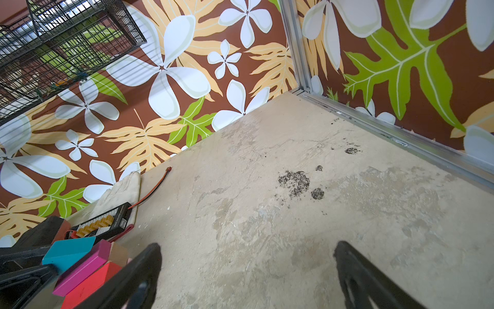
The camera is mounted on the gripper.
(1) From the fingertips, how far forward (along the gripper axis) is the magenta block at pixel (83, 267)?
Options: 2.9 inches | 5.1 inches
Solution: 2.9 inches
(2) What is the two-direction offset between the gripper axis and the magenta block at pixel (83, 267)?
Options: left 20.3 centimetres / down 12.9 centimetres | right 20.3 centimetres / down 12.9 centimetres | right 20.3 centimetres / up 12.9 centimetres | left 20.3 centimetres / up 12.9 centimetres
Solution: left 20.3 centimetres / down 12.9 centimetres
